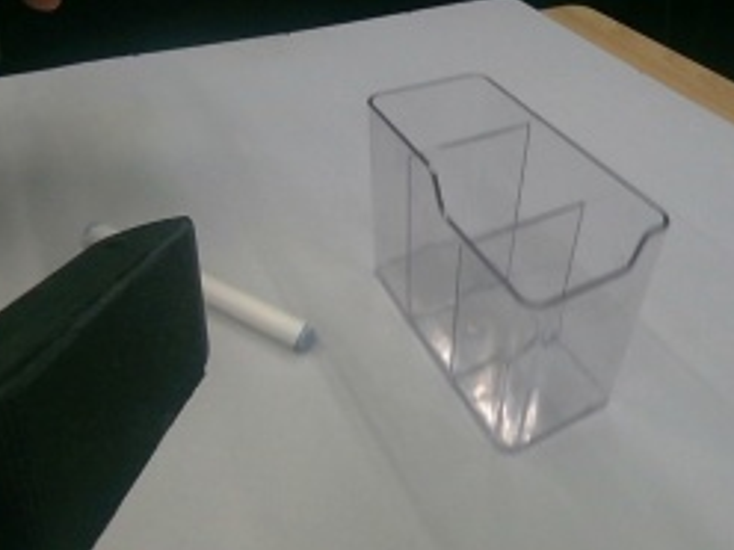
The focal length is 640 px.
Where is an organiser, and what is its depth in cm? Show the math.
Pixel: (516, 235)
Endpoints: (408, 86), (615, 378)
Size in the image = √((615 - 408)² + (378 - 86)²) = 358 px
Actual size ≈ 15.5 cm
Depth = focal length × actual size / size in the image = 640 × 15.5 / 358 = 27.7 cm
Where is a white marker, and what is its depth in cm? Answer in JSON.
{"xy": [264, 317], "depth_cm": 29.6}
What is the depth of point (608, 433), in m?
0.270
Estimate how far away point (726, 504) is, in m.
0.247
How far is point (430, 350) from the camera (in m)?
0.295
